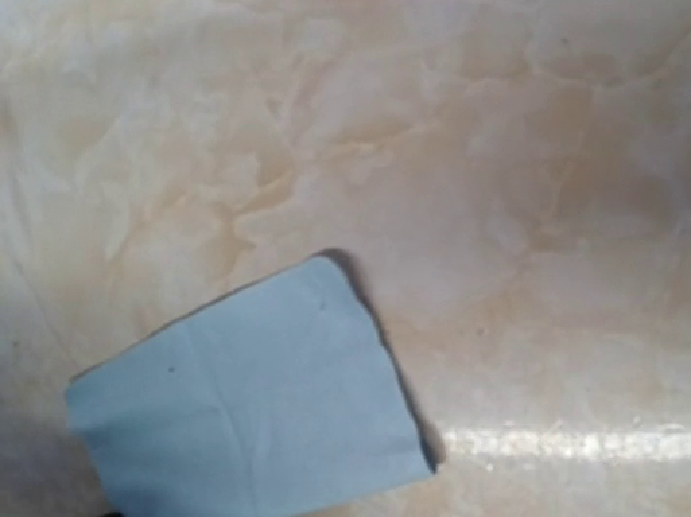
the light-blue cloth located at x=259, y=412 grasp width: 2.9 in
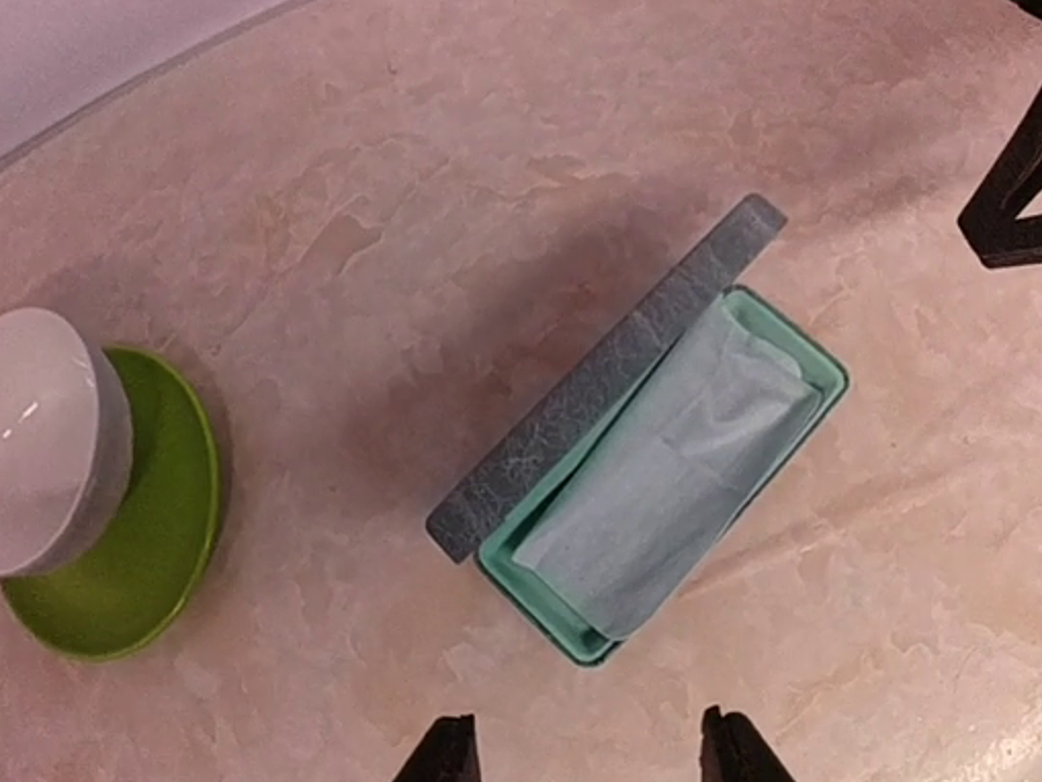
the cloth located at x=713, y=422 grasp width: 2.4 in
